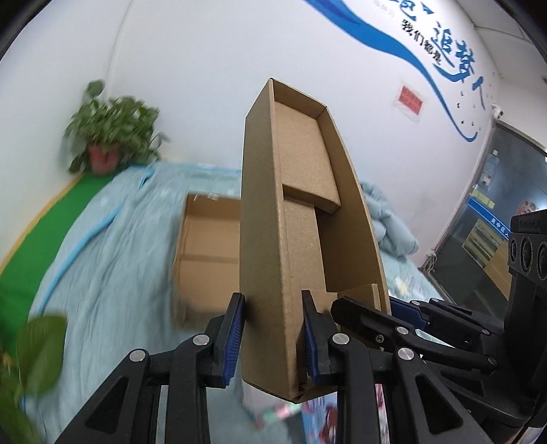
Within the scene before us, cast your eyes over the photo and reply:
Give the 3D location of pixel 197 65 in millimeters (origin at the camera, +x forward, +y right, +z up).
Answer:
(789, -346, 742)

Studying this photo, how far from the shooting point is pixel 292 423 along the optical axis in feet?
0.767

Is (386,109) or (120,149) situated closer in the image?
(120,149)

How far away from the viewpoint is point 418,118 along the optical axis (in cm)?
123.5

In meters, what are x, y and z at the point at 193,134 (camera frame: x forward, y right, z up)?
(0.979, -0.391, 0.438)

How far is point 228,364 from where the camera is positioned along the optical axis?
0.065 metres

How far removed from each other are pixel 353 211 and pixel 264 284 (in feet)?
0.350

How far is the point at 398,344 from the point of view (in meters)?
0.077

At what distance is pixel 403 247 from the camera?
788mm

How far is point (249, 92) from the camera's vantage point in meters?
0.940

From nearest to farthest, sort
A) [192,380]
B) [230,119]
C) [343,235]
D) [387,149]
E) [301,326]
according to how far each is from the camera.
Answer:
[192,380] < [301,326] < [343,235] < [230,119] < [387,149]

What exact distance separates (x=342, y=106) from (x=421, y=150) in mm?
848

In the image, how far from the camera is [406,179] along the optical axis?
151.7 cm

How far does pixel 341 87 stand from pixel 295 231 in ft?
3.983

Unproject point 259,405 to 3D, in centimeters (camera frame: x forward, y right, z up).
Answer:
(25.2, -2.2, -28.1)

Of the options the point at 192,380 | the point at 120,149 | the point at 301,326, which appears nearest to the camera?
the point at 192,380

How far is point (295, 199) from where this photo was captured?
179mm

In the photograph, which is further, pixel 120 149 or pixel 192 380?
pixel 120 149

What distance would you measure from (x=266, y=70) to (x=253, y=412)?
1.228 m

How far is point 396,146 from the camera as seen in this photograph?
1.328 meters

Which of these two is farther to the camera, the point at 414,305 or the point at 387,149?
the point at 387,149

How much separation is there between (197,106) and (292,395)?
1.112 meters

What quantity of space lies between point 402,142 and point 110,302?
5.752 feet
